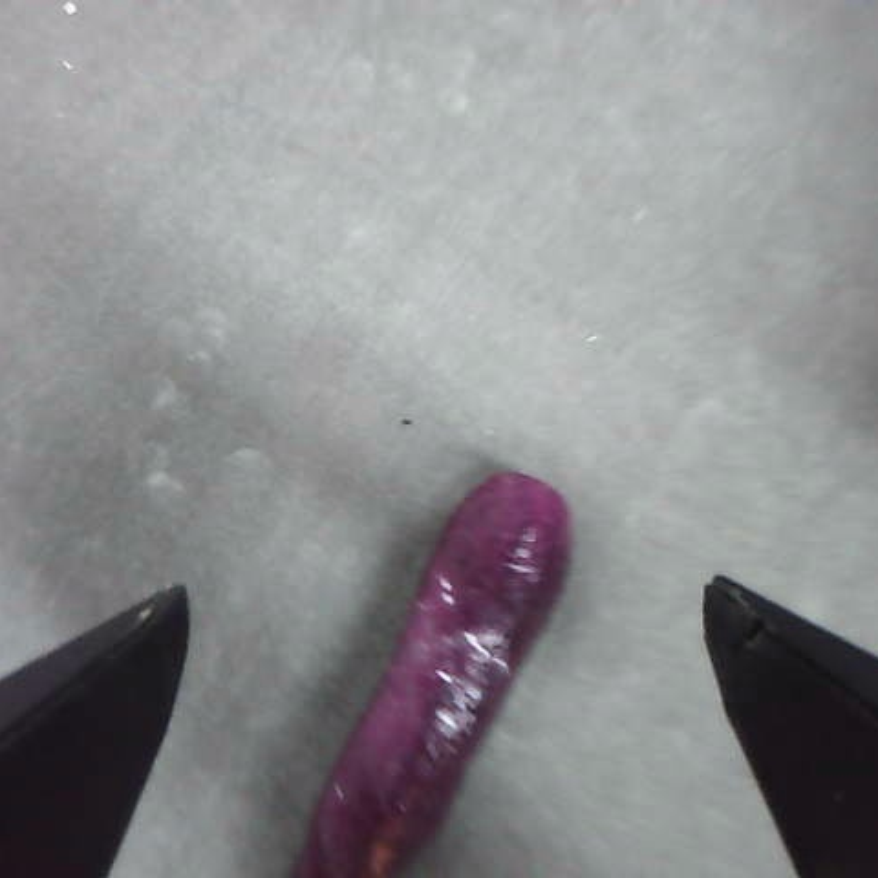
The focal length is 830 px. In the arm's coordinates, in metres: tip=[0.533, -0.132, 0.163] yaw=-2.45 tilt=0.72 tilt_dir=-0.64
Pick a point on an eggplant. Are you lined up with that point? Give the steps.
Eggplant: at (454, 695)
Where the gripper would land if it went straight down: (542, 667)
Offset right in the picture ≈ -0.022 m
Offset up in the picture ≈ -0.009 m
Picture right, in the arm's axes = (cos(yaw), sin(yaw)) = (cos(-2.45), sin(-2.45)) = (-0.770, -0.638)
Picture up, in the arm's axes = (-sin(yaw), cos(yaw)) = (0.638, -0.770)
Move = offset right * picture right + offset up * picture up = -0.022 * (-0.770, -0.638) + (-0.009) * (0.638, -0.770) = (0.011, 0.021) m
Target = tip + move = (0.533, -0.132) + (0.011, 0.021) = (0.544, -0.111) m
Length of the move = sqrt(0.011^2 + 0.021^2) = 0.024 m
Lined up (within 0.02 m)? 0.024 >= 0.02, so no
